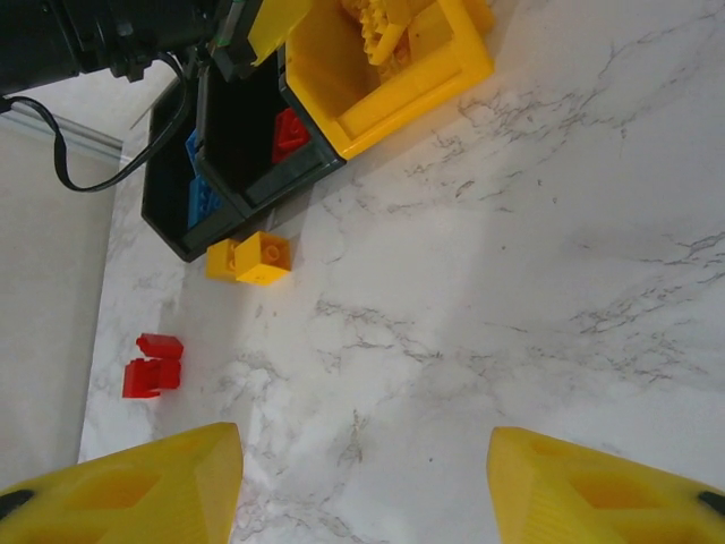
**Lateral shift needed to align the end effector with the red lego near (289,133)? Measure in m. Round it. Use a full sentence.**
The left-right offset of the red lego near (289,133) with respect to the end effector is 0.06 meters left.

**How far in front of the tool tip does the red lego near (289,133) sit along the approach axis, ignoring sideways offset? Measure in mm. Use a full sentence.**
The fingertips would draw even with the red lego near (289,133) after a forward move of 308 millimeters.

